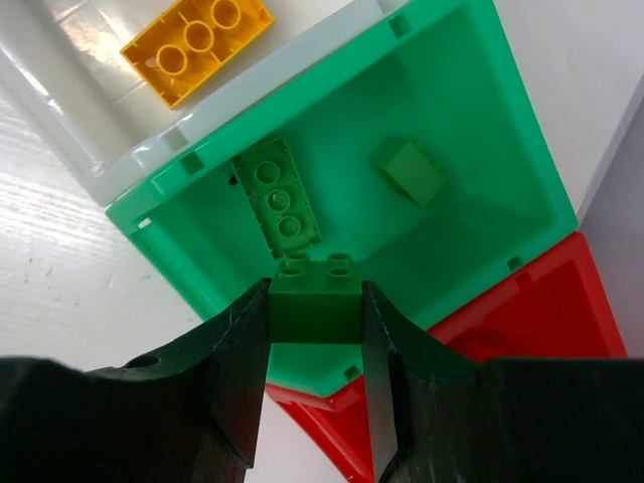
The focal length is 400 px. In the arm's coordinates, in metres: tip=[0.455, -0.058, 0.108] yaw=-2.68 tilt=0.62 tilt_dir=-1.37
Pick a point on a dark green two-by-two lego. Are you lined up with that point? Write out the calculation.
Dark green two-by-two lego: at (315, 303)
Where the gripper would land if lowered straight down: (315, 288)
Error right in the image ≈ -0.001 m
Error up in the image ≈ 0.000 m
Image right, in the arm's axes = (cos(yaw), sin(yaw)) = (cos(-2.68), sin(-2.68)) = (-0.895, -0.445)
Image up, in the arm's axes = (-sin(yaw), cos(yaw)) = (0.445, -0.895)
Move = error right × image right + error up × image up = -0.001 × (-0.895, -0.445) + 0.000 × (0.445, -0.895) = (0.001, 0.000) m
Goal = tip + move = (0.455, -0.058) + (0.001, 0.000) = (0.456, -0.058) m
Length of the move = √(0.001² + 0.000²) = 0.001 m
Lined up (within 0.02 m)? 0.001 < 0.02, so yes
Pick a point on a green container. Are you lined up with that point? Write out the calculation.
Green container: at (462, 121)
Where the gripper would land if lowered straight down: (315, 288)
Error right in the image ≈ 0.081 m
Error up in the image ≈ 0.061 m
Image right, in the arm's axes = (cos(yaw), sin(yaw)) = (cos(-2.68), sin(-2.68)) = (-0.895, -0.445)
Image up, in the arm's axes = (-sin(yaw), cos(yaw)) = (0.445, -0.895)
Move = error right × image right + error up × image up = 0.081 × (-0.895, -0.445) + 0.061 × (0.445, -0.895) = (-0.045, -0.091) m
Goal = tip + move = (0.455, -0.058) + (-0.045, -0.091) = (0.410, -0.149) m
Length of the move = √((-0.045)² + (-0.091)²) = 0.102 m
Lined up (within 0.02 m)? 0.102 ≥ 0.02, so no
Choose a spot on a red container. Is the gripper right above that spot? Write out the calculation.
Red container: at (543, 303)
Where the gripper would land if lowered straight down: (315, 288)
Error right in the image ≈ 0.149 m
Error up in the image ≈ -0.046 m
Image right, in the arm's axes = (cos(yaw), sin(yaw)) = (cos(-2.68), sin(-2.68)) = (-0.895, -0.445)
Image up, in the arm's axes = (-sin(yaw), cos(yaw)) = (0.445, -0.895)
Move = error right × image right + error up × image up = 0.149 × (-0.895, -0.445) + (-0.046) × (0.445, -0.895) = (-0.154, -0.025) m
Goal = tip + move = (0.455, -0.058) + (-0.154, -0.025) = (0.301, -0.083) m
Length of the move = √((-0.154)² + (-0.025)²) = 0.156 m
Lined up (within 0.02 m)? 0.156 ≥ 0.02, so no
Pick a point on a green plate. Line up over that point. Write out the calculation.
Green plate: at (332, 181)
Where the gripper would land if lowered straight down: (315, 288)
Error right in the image ≈ 0.023 m
Error up in the image ≈ 0.028 m
Image right, in the arm's axes = (cos(yaw), sin(yaw)) = (cos(-2.68), sin(-2.68)) = (-0.895, -0.445)
Image up, in the arm's axes = (-sin(yaw), cos(yaw)) = (0.445, -0.895)
Move = error right × image right + error up × image up = 0.023 × (-0.895, -0.445) + 0.028 × (0.445, -0.895) = (-0.008, -0.035) m
Goal = tip + move = (0.455, -0.058) + (-0.008, -0.035) = (0.447, -0.093) m
Length of the move = √((-0.008)² + (-0.035)²) = 0.036 m
Lined up to begin with (within 0.02 m)? 0.036 ≥ 0.02, so no
